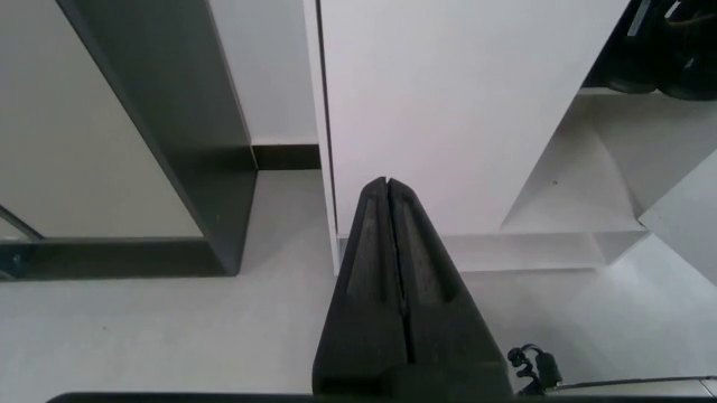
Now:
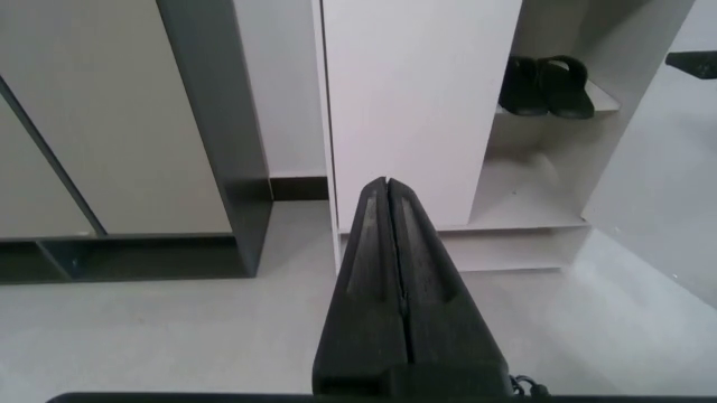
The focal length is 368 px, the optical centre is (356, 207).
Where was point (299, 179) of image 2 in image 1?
[289, 147]
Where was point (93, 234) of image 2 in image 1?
[24, 238]
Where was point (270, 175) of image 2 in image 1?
[252, 142]
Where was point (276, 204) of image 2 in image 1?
[261, 174]
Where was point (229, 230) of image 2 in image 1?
[197, 233]
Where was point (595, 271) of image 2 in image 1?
[634, 271]
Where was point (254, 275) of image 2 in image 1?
[237, 272]
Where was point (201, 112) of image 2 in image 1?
[136, 97]
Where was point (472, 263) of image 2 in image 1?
[494, 261]
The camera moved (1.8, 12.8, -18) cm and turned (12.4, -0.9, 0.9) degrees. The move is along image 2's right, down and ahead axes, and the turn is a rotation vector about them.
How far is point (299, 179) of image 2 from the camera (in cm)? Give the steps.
Same point in image 1: (289, 147)
Lens distortion: small
Corrected for the turn = (289, 147) rotated by (-12.4, 0.9, -0.9) degrees = (295, 228)
Disparity in y = 228 - 179 = 49 px
Pixels from centre = 228 - 207 = 21 px
Depth = (focal length * move down - pixels from centre * move ahead) / disparity = (368 * 12.8 - 21 * (-18)) / 49 = (4710.4 - (-378)) / 49 = 5088.4 / 49 = 103.8 cm
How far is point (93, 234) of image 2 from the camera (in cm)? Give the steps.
Same point in image 1: (24, 238)
Lens distortion: small
Corrected for the turn = (24, 238) rotated by (-12.4, 0.9, -0.9) degrees = (21, 325)
Disparity in y = 325 - 234 = 91 px
Pixels from centre = 325 - 207 = 118 px
Depth = (focal length * move down - pixels from centre * move ahead) / disparity = (368 * 12.8 - 118 * (-18)) / 91 = (4710.4 - (-2124)) / 91 = 6834.4 / 91 = 75.1 cm
